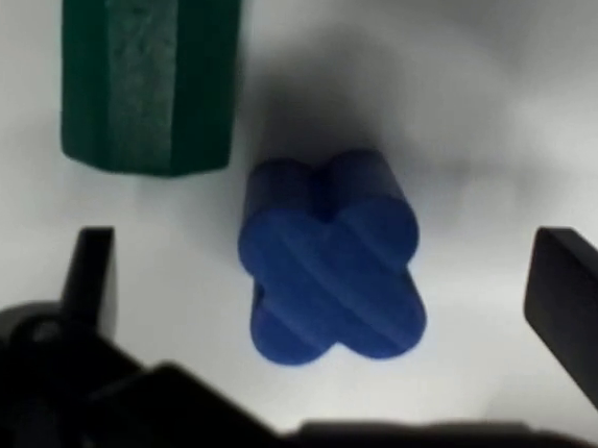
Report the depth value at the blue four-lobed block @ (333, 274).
about 0.16 meters
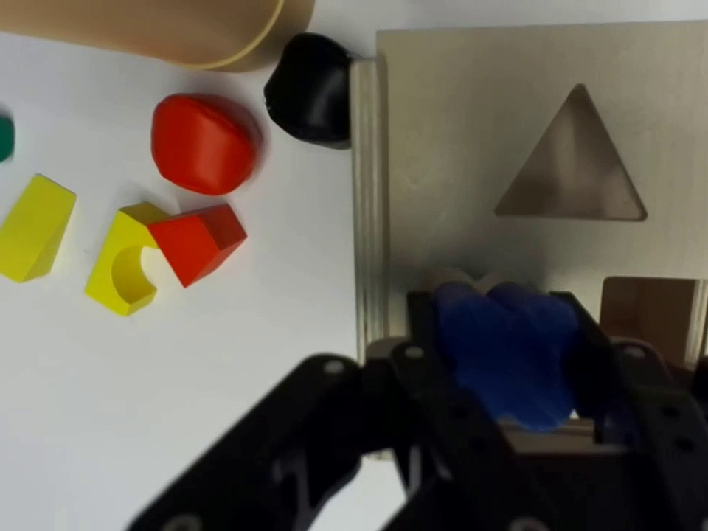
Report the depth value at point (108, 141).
about 0.34 meters
